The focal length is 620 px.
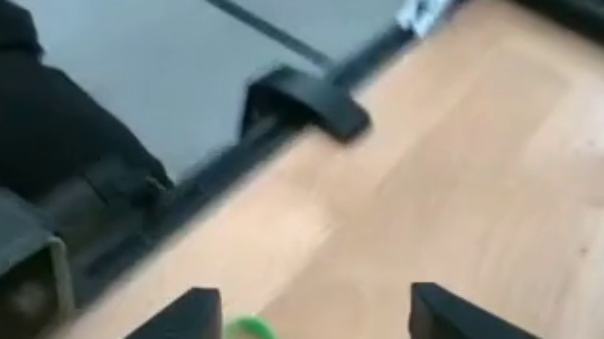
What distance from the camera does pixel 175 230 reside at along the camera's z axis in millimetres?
232

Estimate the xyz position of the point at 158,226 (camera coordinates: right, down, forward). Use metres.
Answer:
(-0.055, 0.022, 0.230)

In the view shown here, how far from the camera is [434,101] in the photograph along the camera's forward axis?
1.118 ft

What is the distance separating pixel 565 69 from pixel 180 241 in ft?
0.949

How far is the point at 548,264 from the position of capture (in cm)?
27.1

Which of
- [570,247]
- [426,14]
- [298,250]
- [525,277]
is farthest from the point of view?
[426,14]

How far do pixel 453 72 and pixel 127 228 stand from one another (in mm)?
223

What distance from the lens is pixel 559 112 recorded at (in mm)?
363

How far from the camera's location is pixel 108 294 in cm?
20.5

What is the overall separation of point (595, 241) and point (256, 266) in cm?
16.3

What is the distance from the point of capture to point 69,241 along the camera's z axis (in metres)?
0.173

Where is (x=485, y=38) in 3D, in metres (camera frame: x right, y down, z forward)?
(0.117, -0.084, 0.408)

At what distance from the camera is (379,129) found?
12.23 inches

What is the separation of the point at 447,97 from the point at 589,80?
116mm

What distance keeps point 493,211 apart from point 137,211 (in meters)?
0.161

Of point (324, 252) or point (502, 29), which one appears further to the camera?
point (502, 29)

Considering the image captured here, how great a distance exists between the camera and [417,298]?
0.099 m

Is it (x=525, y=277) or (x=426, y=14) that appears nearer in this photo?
(x=525, y=277)

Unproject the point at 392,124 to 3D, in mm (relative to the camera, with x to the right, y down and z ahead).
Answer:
(45, -23, 316)

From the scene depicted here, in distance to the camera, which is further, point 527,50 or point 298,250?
point 527,50

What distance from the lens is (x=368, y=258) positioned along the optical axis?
24.7cm

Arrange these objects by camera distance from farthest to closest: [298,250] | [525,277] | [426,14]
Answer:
[426,14] → [525,277] → [298,250]

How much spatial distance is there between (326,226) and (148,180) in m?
0.075
